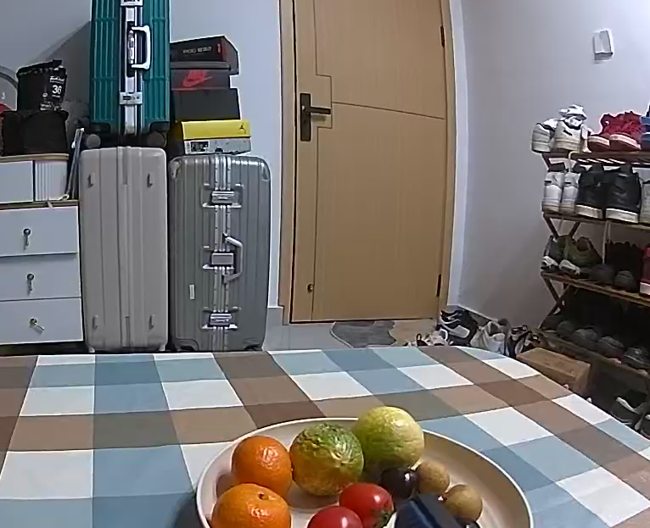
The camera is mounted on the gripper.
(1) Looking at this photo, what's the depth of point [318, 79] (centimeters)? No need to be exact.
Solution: Roughly 235 cm from the viewpoint.
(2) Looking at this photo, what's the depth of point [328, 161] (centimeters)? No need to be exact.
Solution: Roughly 242 cm from the viewpoint.
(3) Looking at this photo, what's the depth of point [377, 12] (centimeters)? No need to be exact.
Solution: Roughly 243 cm from the viewpoint.
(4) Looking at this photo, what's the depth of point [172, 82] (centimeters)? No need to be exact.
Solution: Roughly 179 cm from the viewpoint.
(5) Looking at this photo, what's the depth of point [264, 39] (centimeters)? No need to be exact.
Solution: Roughly 222 cm from the viewpoint.
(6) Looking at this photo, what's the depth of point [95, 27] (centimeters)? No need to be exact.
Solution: Roughly 155 cm from the viewpoint.
